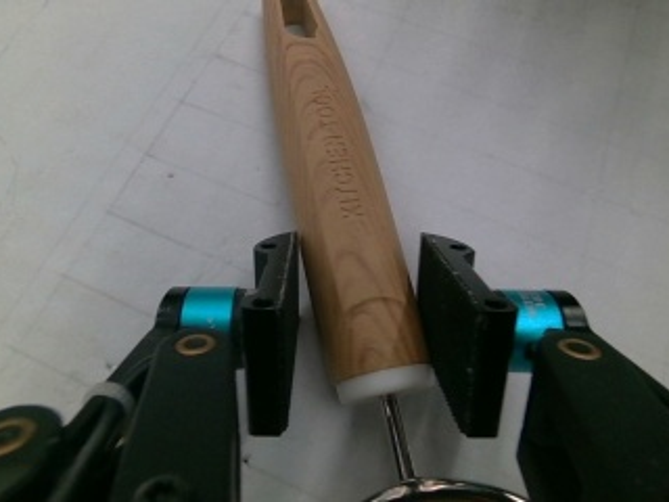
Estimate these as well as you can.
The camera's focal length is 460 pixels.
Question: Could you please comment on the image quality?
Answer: The image is somewhat soft and grainy, but the main objects are still clear.

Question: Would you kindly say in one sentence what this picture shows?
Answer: It shows a black two-jawed gripper positioned around the wood-look handle of a utensil on a pale surface.

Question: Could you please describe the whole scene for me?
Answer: A utensil with a light wood-look handle lies on a pale surface marked with faint lines, with a thin metal rod coming out of the handle's white end. The black jaws of a gripper, with shiny blue parts on their outer sides, sit on either side of the handle. Raised or engraved lettering runs along the handle, and there is a slot at its far end.

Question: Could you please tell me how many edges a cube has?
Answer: A cube has twelve edges.

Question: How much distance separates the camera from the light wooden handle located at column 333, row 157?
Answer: 95 mm

